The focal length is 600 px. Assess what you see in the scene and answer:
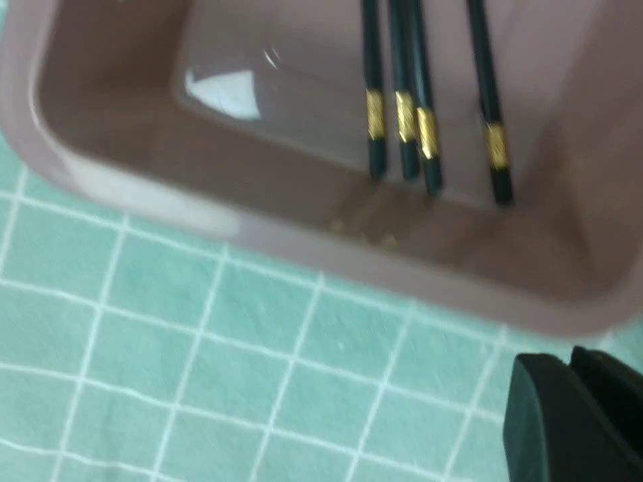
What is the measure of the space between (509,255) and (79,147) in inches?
6.49

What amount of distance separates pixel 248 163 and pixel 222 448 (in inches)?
6.07

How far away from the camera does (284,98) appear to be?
0.894 ft

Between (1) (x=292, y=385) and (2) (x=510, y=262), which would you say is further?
(1) (x=292, y=385)

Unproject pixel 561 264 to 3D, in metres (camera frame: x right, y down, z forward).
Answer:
(0.096, 0.009, 0.240)

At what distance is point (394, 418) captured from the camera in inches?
12.10

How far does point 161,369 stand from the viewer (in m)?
0.300

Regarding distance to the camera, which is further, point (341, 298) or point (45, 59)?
point (341, 298)

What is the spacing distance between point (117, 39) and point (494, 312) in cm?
16.5

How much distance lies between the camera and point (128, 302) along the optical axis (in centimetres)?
29.3

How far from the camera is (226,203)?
197 mm

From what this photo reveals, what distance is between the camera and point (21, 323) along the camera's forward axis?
0.293 m

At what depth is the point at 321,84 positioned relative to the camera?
27.1 centimetres

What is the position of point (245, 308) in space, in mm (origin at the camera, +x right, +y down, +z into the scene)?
(-37, 33, 295)

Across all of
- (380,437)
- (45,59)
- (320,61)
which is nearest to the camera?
(45,59)

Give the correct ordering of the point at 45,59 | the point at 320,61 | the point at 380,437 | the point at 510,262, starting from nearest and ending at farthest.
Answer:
the point at 45,59, the point at 510,262, the point at 320,61, the point at 380,437

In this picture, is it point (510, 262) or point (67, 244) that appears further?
point (67, 244)

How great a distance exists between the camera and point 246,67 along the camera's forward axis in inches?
10.62

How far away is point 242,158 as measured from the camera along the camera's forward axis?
24.5 centimetres

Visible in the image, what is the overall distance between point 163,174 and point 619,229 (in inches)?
6.61

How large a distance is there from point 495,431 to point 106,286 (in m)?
0.208

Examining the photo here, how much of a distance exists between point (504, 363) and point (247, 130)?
0.170 m

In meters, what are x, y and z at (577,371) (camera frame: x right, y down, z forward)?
(0.046, 0.023, 0.108)
